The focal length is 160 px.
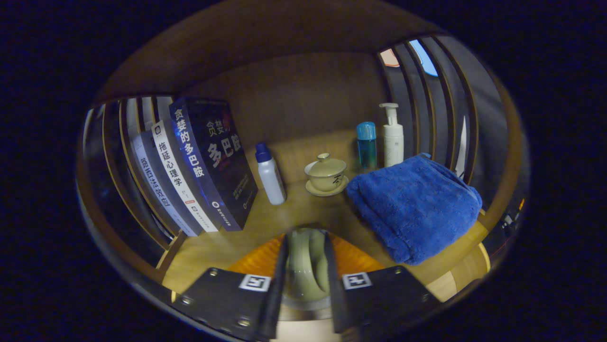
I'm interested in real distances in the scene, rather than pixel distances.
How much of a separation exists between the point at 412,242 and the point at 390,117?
264 millimetres

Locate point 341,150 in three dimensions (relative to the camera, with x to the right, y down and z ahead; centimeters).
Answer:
(8.0, -7.1, 34.7)

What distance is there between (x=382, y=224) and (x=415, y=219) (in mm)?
41

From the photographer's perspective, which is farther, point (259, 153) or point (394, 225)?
point (259, 153)

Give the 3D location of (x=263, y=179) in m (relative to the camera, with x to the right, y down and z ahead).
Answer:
(-0.074, 0.005, 0.262)

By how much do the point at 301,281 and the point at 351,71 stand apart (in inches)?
16.33

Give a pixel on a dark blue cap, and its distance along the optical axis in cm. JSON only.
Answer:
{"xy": [262, 153], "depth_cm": 25.1}

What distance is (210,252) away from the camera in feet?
0.615

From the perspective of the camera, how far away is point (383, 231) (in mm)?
148

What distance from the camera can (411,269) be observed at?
0.110 meters

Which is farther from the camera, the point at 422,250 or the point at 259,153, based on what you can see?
the point at 259,153

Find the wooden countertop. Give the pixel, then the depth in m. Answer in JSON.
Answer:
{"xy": [214, 247], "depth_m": 0.199}

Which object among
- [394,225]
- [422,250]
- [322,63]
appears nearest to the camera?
[422,250]

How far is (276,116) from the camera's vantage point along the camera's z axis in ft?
0.981

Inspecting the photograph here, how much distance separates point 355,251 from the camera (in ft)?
0.330

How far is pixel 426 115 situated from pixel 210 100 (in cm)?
40.1

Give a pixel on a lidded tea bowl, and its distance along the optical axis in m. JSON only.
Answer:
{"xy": [326, 173], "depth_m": 0.256}

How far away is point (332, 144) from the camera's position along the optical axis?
339 mm

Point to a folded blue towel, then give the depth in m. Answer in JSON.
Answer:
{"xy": [415, 206], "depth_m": 0.137}

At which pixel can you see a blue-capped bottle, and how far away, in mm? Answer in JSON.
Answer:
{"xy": [366, 145], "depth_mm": 267}

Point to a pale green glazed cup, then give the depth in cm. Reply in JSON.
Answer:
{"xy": [306, 263], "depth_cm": 10.0}

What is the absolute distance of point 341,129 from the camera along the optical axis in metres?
0.326

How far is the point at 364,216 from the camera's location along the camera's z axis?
0.187m
